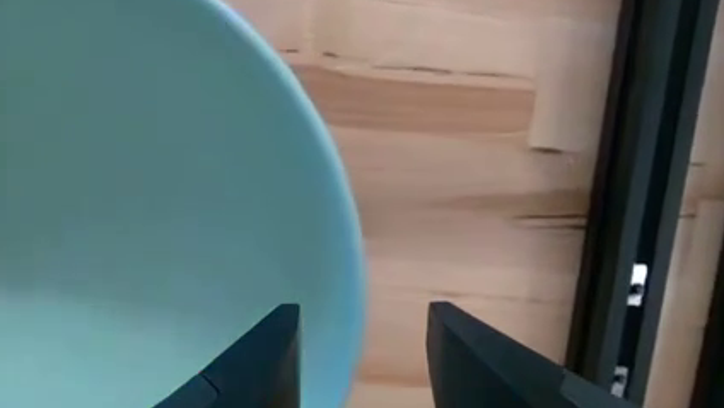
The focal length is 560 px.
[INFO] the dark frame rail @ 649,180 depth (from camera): 19.6 centimeters
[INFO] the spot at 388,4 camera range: 19.1 centimeters
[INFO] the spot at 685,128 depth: 19.5 centimeters
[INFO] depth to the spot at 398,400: 20.8 centimeters
